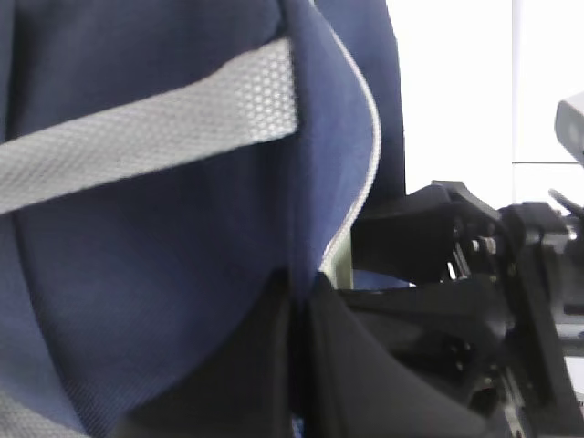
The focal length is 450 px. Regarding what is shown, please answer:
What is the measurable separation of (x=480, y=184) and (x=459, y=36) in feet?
0.721

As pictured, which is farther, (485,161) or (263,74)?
(485,161)

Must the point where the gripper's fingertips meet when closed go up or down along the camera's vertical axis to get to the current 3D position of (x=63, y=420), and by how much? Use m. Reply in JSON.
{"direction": "down", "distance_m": 0.031}

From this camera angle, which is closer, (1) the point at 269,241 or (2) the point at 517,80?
(1) the point at 269,241

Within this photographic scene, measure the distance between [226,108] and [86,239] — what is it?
0.194 ft

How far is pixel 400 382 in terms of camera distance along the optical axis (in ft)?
0.225

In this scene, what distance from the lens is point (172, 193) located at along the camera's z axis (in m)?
0.124

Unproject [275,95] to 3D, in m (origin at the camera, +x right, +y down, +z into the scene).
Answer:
(-0.004, -0.024, 0.099)

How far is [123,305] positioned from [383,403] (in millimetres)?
90

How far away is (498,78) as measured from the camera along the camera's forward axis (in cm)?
71.5

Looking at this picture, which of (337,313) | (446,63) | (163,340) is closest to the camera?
(337,313)

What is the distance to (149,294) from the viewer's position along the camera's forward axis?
0.421 feet

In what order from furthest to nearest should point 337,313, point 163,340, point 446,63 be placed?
1. point 446,63
2. point 163,340
3. point 337,313

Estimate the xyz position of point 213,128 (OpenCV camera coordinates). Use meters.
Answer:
(-0.018, -0.017, 0.101)

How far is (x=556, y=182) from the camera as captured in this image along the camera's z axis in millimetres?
879

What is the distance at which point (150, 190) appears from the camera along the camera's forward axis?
123 millimetres

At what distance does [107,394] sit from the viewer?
0.426 ft

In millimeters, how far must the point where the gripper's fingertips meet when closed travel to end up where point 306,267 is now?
20

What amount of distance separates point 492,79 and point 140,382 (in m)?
0.715

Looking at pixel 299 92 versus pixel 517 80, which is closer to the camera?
pixel 299 92

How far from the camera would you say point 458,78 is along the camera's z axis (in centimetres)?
63.0

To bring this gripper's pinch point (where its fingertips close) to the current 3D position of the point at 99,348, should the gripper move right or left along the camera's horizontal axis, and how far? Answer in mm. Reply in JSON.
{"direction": "left", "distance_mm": 57}

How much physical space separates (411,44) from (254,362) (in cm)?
54.5

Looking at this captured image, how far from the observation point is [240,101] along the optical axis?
0.099 m

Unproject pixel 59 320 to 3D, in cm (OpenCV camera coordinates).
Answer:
(-6.6, 3.3, 12.8)

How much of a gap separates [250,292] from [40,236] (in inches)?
2.35

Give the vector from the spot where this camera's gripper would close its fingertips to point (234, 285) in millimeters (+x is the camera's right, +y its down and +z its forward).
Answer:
(-18, -9, 6)
